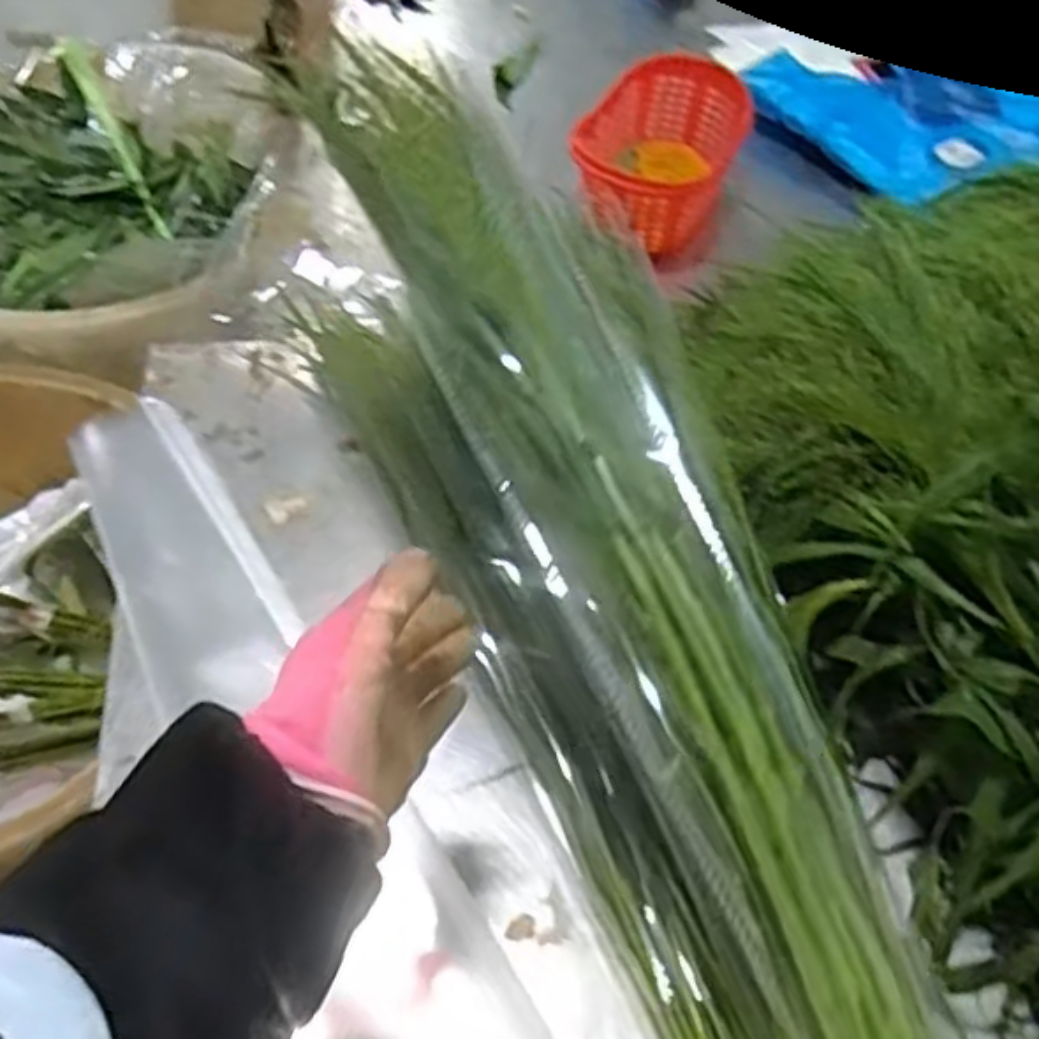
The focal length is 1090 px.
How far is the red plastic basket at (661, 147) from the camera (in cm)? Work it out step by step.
Opposite edges: (735, 73), (603, 217)
Physical span ≈ 18.8 cm
Span in the image = √((735 - 603)² + (217 - 73)²) = 195 px
Depth = focal length × physical span / span in the image = 1090 × 18.8 / 195 = 105.1 cm
